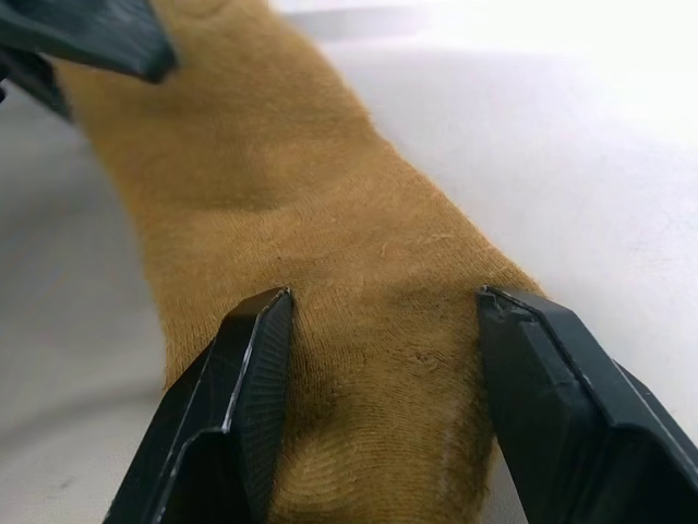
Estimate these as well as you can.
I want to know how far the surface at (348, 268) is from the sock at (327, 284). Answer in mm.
7
